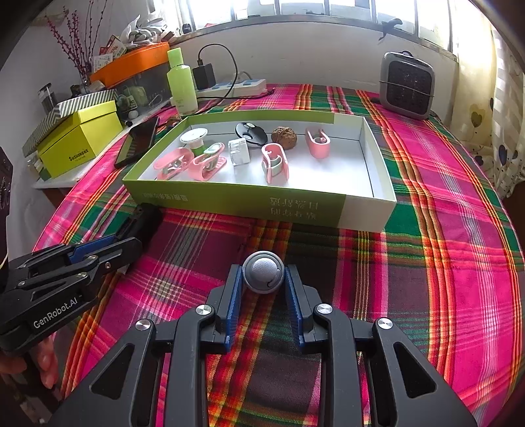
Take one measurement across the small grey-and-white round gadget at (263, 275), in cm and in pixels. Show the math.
True size ≈ 2.6 cm
Endpoints: (263, 251), (263, 293)
Apparent size = 293 − 251 = 42 px
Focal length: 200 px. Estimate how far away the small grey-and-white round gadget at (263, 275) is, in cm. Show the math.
Depth = focal length × true size ÷ apparent size = 200 × 2.6 ÷ 42 = 12.4 cm
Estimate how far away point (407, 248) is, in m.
0.126
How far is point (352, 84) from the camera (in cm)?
45.3
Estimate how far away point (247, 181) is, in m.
0.192
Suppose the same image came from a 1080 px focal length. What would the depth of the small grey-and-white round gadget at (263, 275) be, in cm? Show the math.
Depth = focal length × true size ÷ apparent size = 1080 × 2.6 ÷ 42 = 66.9 cm
